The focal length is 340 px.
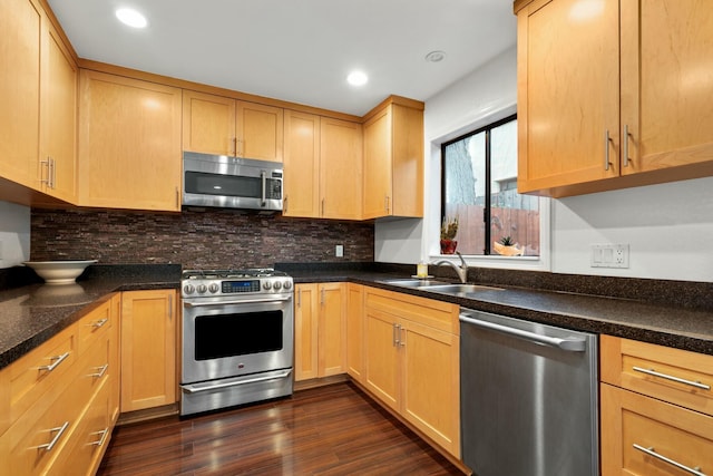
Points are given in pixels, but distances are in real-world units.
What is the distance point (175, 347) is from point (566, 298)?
2.38m

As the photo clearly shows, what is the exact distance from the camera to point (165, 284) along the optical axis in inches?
90.4

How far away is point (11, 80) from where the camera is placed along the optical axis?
149cm

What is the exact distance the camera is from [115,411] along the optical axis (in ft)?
6.84

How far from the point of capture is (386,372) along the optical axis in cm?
231

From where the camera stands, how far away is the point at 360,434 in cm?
210

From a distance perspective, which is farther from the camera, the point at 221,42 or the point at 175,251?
the point at 175,251

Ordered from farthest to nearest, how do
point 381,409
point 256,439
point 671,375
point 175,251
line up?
point 175,251, point 381,409, point 256,439, point 671,375

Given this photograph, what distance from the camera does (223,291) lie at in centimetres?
239

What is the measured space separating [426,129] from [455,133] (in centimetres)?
35

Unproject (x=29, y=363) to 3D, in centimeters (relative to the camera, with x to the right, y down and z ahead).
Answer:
(-91, 35, 96)

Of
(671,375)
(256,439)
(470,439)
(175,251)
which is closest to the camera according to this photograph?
(671,375)

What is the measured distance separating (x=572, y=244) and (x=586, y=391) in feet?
2.94

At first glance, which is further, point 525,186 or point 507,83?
point 507,83

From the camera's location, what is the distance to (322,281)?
2.78m

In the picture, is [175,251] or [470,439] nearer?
[470,439]

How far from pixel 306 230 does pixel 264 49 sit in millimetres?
1641

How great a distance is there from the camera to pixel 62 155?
6.96ft

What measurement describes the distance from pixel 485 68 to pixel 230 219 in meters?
2.35

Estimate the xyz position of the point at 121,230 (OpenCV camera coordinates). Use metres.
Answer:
(-1.85, -0.06, 2.72)

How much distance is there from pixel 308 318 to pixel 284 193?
1.08 meters

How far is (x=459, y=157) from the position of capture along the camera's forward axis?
2844 mm

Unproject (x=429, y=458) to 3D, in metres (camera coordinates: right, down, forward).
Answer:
(0.39, 1.19, 1.86)
